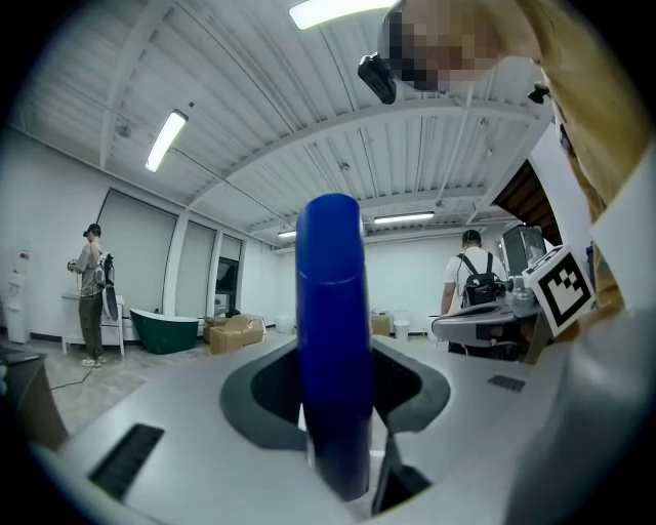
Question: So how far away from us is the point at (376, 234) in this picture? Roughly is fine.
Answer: Somewhere near 4.1 meters.

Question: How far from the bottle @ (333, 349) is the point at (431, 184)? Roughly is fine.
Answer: Roughly 3.1 meters.

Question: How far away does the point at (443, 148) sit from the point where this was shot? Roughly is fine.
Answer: That's 1.5 meters.

